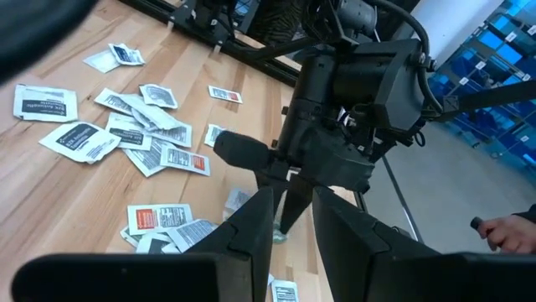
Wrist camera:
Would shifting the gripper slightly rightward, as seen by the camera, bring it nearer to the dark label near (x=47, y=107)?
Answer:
No
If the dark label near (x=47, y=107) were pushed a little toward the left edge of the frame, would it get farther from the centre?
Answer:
Yes
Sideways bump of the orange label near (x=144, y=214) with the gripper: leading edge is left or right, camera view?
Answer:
Left
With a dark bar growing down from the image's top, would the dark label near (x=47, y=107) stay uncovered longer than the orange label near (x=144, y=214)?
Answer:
No
